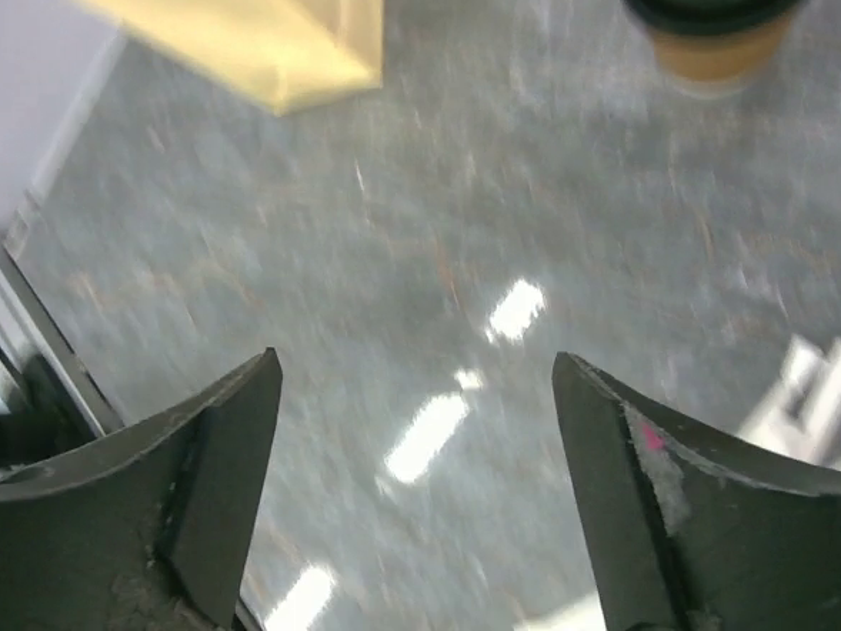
Query: How far off is the paper bag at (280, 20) from the hand's fingertips in millimetres? Digits only.
Result: 298
